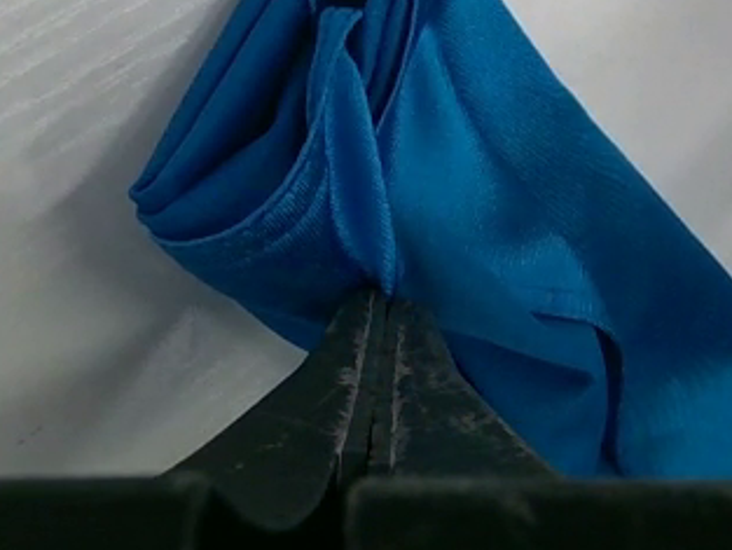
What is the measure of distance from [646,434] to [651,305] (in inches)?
1.26

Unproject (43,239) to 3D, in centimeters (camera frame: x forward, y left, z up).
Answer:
(15.6, 5.4, 0.6)

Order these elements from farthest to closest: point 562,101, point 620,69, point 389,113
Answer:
point 620,69 > point 562,101 > point 389,113

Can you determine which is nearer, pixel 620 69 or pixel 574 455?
pixel 574 455

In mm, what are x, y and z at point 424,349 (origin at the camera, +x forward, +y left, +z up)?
(114, -7, -9)

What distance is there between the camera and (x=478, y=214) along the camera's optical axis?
0.189 m

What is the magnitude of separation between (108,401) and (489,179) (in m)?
0.087

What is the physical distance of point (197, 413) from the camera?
0.178 meters

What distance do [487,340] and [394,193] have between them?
35 mm

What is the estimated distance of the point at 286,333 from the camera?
0.548ft

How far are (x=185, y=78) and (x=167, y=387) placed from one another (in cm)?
5.7

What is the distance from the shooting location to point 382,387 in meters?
0.102

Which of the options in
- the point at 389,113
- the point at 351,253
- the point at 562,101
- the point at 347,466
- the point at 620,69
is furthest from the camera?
the point at 620,69

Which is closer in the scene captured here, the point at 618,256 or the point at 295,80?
the point at 295,80

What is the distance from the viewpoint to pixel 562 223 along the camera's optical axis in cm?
20.7

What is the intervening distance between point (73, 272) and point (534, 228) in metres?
0.097

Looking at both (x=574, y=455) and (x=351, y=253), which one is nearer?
(x=351, y=253)

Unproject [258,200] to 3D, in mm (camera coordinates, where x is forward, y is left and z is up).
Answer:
(153, 18, 13)

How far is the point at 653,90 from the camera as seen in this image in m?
0.241

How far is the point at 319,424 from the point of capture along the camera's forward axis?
0.092 metres

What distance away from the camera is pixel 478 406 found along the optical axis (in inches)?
3.75

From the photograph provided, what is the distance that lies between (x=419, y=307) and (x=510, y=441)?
0.166 ft

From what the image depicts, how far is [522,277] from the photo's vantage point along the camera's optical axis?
194mm
